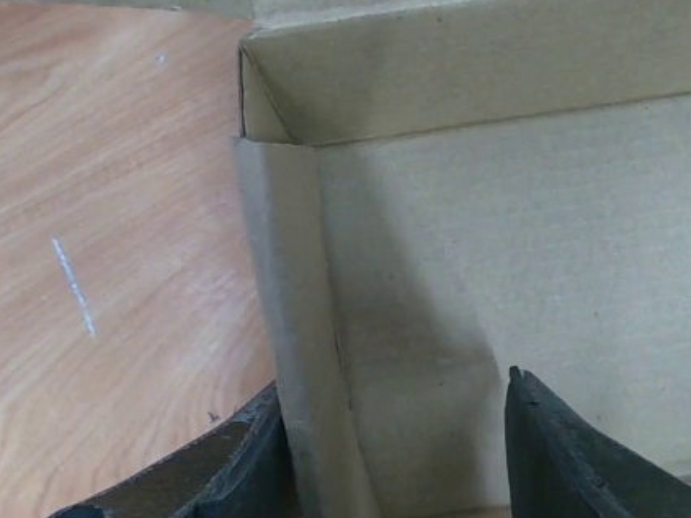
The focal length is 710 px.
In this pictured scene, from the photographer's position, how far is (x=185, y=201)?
0.16m

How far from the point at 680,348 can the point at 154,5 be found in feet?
0.45

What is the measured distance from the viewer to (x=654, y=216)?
0.496 ft

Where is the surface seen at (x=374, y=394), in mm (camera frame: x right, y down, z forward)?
(7, 31, 158)

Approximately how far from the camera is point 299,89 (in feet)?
0.42

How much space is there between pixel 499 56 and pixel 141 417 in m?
0.11

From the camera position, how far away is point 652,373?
15.6cm

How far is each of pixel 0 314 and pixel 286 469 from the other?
86 mm

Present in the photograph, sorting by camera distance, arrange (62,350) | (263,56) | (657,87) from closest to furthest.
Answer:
(263,56) → (657,87) → (62,350)

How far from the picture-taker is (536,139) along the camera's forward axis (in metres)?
0.15

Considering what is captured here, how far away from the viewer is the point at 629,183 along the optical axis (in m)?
0.15

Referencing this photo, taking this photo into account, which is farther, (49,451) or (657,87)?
(49,451)

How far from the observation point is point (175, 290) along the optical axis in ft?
0.53

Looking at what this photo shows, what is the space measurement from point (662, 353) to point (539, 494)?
0.07m

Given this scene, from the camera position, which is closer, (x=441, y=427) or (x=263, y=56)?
(x=263, y=56)

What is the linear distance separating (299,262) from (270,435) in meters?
0.03

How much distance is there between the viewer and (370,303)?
0.16 meters

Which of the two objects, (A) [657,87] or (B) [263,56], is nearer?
(B) [263,56]

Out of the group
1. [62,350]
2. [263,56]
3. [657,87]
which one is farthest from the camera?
[62,350]

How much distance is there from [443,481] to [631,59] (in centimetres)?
9.9

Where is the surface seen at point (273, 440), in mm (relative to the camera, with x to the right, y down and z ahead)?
(-11, 27, 106)

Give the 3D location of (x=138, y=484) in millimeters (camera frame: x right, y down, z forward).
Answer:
(-25, 28, 88)

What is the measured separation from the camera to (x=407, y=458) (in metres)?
0.16
